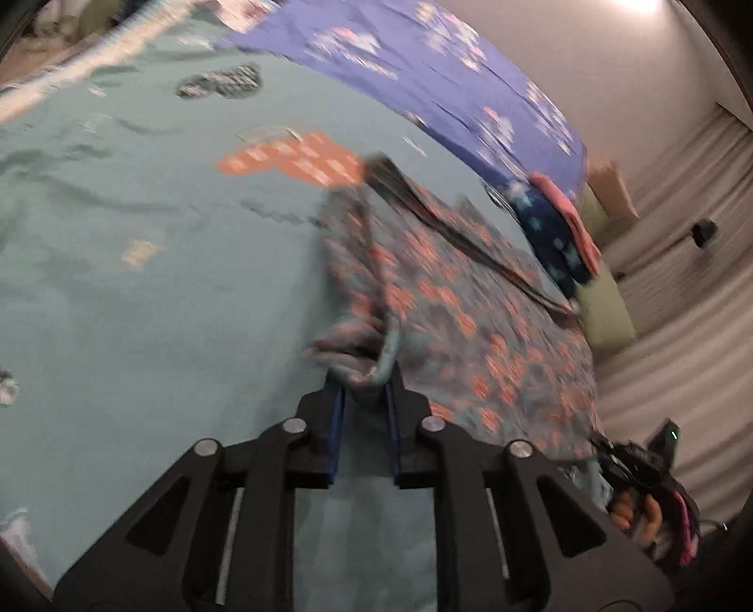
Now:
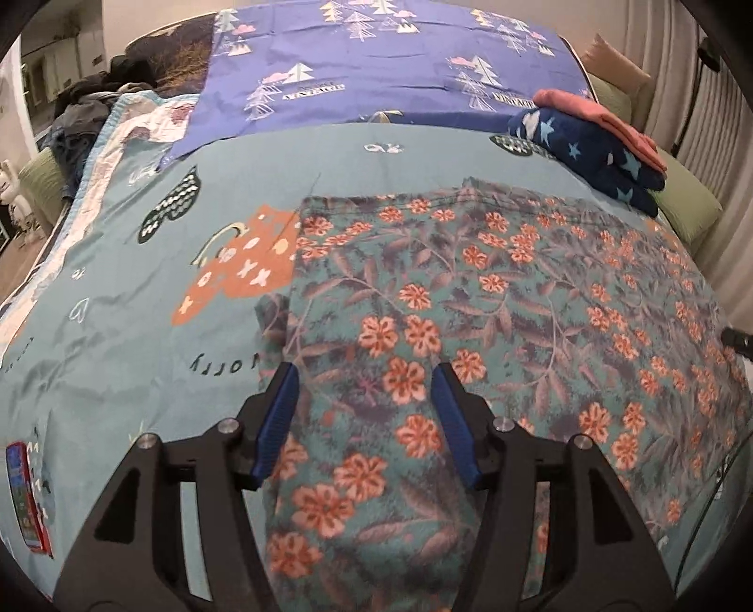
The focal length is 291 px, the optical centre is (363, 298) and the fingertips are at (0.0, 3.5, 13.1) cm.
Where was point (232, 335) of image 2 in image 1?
[290, 199]
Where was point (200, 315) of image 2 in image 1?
[252, 175]
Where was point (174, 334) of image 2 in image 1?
[220, 178]
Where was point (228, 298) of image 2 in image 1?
[284, 174]
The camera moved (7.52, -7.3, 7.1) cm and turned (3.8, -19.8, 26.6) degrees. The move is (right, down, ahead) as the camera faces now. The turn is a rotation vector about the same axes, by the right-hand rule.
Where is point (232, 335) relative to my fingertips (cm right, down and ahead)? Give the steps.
Match in image 1: (290, 199)
Lens distortion: small
Corrected for the turn = (290, 199) rotated by (-3.8, 19.8, -26.6) degrees = (359, 242)
Shift in x = 359 − 232 = 127 px
Pixels from centre = 359 − 363 = -4 px
Depth = (focal length × move right − pixels from centre × move ahead) / shift = (291 × 7.52 − (-4) × 7.1) / 127 = (2188.32 − (-28.4)) / 127 = 2216.72 / 127 = 17.5 cm
Right of the camera ≈ -8.6 cm
Down from the camera ≈ 2.4 cm
Offset = (right, down, depth) − fingertips = (-8.6, 2.4, 17.5) − (0.0, 3.5, 13.1) = (-8.6, -1.1, 4.4) cm
Between the fingers? no
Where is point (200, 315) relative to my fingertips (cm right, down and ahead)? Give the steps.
Match in image 1: (252, 175)
Lens distortion: noticeable, but triangulation still works here
Corrected for the turn = (252, 175) rotated by (-3.8, 19.8, -26.6) degrees = (322, 240)
Shift in x = 322 − 200 = 122 px
Pixels from centre = 322 − 363 = -41 px
Depth = (focal length × move right − pixels from centre × move ahead) / shift = (291 × 7.52 − (-41) × 7.1) / 122 = (2188.32 − (-291.1)) / 122 = 2479.42 / 122 = 20.3 cm
Right of the camera ≈ -12.9 cm
Down from the camera ≈ 1.4 cm
Offset = (right, down, depth) − fingertips = (-12.9, 1.4, 20.3) − (0.0, 3.5, 13.1) = (-12.9, -2.1, 7.2) cm
Between the fingers? no
